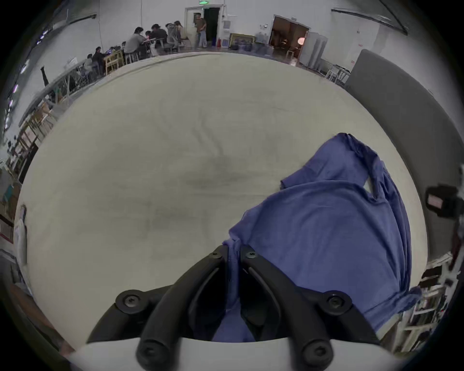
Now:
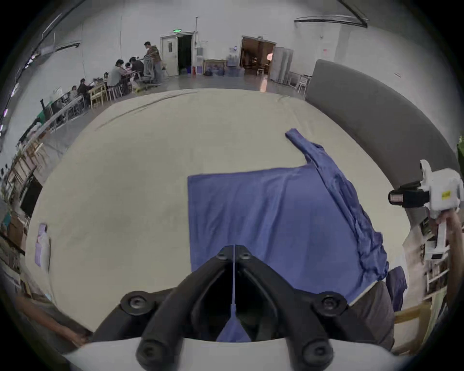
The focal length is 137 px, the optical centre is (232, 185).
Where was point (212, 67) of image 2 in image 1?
[239, 42]
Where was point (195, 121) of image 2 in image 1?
[217, 79]
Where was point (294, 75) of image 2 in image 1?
[325, 64]
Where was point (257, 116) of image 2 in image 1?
[300, 88]
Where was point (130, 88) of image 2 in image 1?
[149, 55]
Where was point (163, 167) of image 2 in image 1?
[155, 135]
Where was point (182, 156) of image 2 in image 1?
[189, 119]
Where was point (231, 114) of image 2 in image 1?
[267, 79]
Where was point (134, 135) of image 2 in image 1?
[132, 92]
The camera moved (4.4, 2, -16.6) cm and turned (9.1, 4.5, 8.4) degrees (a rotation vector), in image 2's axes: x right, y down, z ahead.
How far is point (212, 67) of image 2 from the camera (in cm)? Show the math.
Match in image 1: (239, 42)
Lens distortion: too large to triangulate
Depth ≈ 426.4 cm
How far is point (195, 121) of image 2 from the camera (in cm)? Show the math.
Match in image 1: (217, 79)
Lens distortion: too large to triangulate
Depth ≈ 55.0 cm
